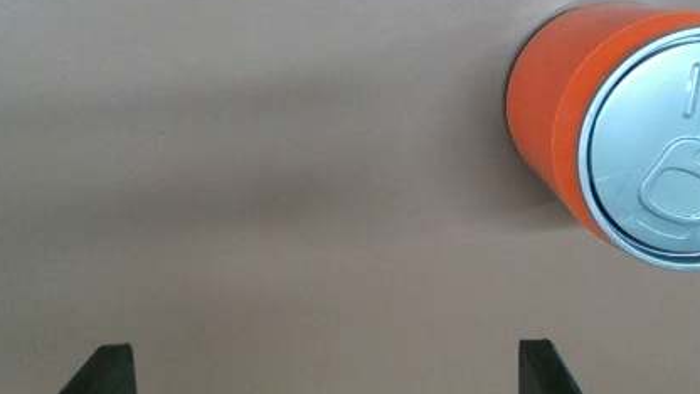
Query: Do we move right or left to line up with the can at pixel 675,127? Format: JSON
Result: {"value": "right"}
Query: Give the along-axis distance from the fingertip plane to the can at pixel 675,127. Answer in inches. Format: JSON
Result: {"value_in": 10.3}
